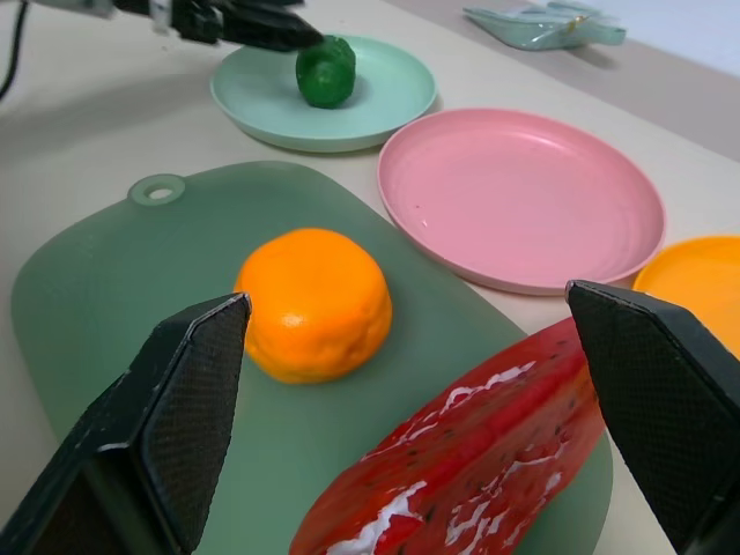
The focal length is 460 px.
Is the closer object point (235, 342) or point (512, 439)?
point (235, 342)

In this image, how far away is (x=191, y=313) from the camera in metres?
0.080

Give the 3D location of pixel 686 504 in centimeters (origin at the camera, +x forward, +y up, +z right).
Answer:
(6.6, -3.3, 4.7)

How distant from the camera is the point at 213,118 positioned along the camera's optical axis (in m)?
0.400

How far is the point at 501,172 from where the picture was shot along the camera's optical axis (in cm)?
35.9

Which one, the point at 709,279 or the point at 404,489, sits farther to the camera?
the point at 709,279

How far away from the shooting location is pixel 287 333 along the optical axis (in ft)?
0.624

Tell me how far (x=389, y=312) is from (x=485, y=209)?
0.498 ft

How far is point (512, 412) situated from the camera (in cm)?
13.8

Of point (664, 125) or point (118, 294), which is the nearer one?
point (118, 294)

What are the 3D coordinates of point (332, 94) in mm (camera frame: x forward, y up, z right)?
(389, 156, -27)

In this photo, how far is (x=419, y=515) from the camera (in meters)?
0.114

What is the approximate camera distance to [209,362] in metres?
0.077

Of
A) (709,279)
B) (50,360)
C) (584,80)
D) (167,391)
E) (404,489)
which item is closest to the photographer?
(167,391)

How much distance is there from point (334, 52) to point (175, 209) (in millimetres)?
189

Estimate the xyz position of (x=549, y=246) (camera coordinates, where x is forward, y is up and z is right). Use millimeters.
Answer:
(305, 20, 124)

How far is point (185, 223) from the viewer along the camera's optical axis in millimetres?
304

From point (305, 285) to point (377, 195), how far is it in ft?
0.518

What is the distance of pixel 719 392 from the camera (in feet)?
0.198

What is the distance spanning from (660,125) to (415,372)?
1.273 feet

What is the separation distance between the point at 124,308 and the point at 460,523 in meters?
0.209

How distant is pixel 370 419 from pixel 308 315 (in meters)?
0.065

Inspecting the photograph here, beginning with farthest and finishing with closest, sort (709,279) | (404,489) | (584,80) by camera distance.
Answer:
1. (584,80)
2. (709,279)
3. (404,489)
